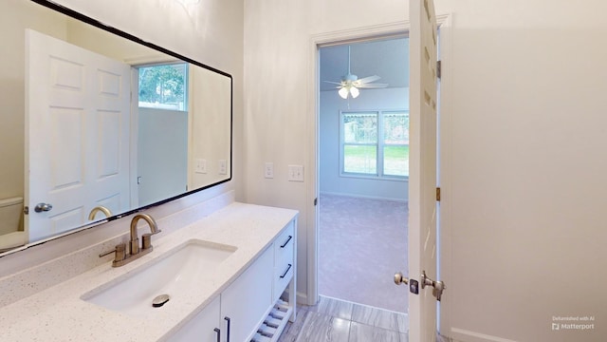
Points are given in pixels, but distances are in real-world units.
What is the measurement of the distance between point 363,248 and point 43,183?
121 inches

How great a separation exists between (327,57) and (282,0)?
98.1 inches

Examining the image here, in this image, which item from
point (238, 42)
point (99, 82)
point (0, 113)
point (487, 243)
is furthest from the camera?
point (238, 42)

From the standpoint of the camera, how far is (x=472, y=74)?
1562mm

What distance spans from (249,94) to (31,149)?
4.82ft

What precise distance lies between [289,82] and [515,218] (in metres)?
1.78

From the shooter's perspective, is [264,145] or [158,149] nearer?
[158,149]

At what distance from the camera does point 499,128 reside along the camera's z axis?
1536mm

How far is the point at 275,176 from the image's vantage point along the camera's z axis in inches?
82.0

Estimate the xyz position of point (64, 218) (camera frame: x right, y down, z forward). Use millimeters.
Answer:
(-877, 172, 917)

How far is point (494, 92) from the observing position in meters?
1.53

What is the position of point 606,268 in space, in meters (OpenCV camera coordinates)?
(1.70, 0.55, 1.40)

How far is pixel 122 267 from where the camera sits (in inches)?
40.3

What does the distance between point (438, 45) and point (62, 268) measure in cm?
223

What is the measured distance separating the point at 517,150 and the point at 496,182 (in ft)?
0.73

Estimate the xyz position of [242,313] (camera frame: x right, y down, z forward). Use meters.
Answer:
(-0.28, 0.64, 1.13)

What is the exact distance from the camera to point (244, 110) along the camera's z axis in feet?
6.97

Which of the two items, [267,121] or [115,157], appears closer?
[115,157]

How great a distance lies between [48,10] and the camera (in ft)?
2.85

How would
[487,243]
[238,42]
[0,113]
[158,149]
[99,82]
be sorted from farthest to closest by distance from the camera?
1. [238,42]
2. [487,243]
3. [158,149]
4. [99,82]
5. [0,113]

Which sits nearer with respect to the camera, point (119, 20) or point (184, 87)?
point (119, 20)

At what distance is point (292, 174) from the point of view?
203 cm

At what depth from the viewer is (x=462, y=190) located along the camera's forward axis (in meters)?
1.62
